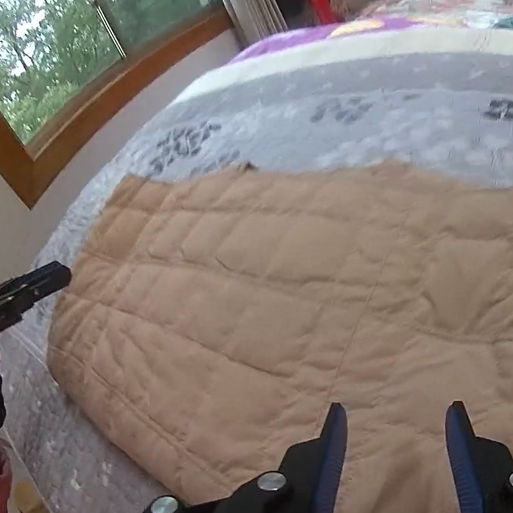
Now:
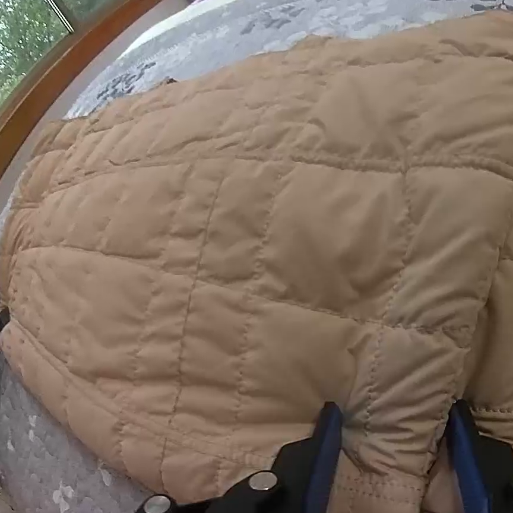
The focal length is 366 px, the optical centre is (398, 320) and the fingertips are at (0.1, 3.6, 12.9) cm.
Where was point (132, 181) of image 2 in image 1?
[256, 299]
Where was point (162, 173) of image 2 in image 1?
[290, 305]
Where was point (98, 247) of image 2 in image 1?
[222, 350]
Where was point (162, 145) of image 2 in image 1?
[283, 271]
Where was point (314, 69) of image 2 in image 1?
[416, 226]
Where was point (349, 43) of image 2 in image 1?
[437, 194]
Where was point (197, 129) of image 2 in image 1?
[319, 266]
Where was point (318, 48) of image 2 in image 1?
[411, 194]
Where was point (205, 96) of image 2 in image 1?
[313, 221]
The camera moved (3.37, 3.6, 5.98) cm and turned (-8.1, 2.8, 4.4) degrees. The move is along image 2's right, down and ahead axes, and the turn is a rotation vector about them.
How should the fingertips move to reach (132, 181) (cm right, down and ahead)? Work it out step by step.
Same point in image 1: (256, 299)
Lens distortion: too large to triangulate
Depth: about 14.3 cm
Right of the camera: about -13.8 cm
Down from the camera: about -7.2 cm
Offset = (right, down, depth) - fingertips = (-13.8, -7.2, 14.3) - (0.1, 3.6, 12.9) = (-13.9, -10.8, 1.4) cm
Between the fingers? no
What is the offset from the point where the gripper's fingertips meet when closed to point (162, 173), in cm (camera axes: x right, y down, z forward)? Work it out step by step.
Same point in image 1: (290, 305)
Lens distortion: too large to triangulate
Depth: about 13.8 cm
Right of the camera: about -11.3 cm
Down from the camera: about -7.0 cm
Offset = (right, down, depth) - fingertips = (-11.3, -7.0, 13.8) - (0.1, 3.6, 12.9) = (-11.4, -10.6, 0.9) cm
Between the fingers? no
